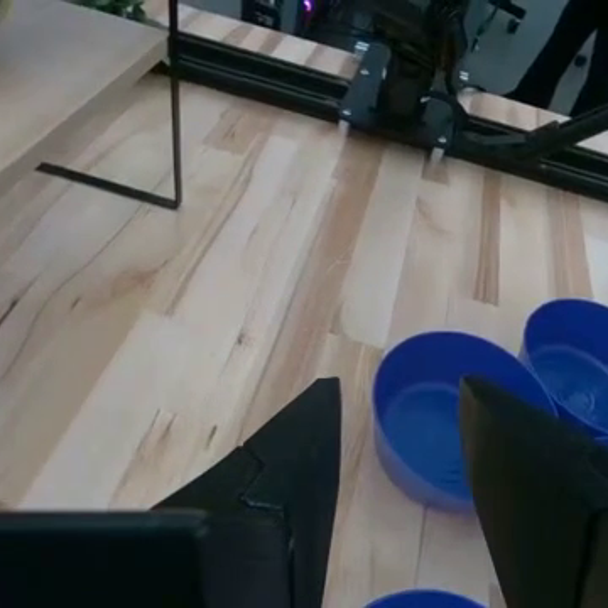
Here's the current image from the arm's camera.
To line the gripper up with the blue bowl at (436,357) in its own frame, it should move 0.048 metres right and 0.112 metres down.
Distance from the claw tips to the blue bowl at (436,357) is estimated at 0.291 metres.
